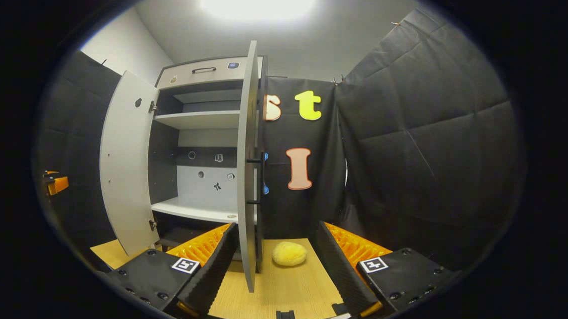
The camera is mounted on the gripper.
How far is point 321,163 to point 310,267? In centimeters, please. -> 83.8 centimeters
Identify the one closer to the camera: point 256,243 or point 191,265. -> point 191,265
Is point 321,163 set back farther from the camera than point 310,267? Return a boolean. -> true
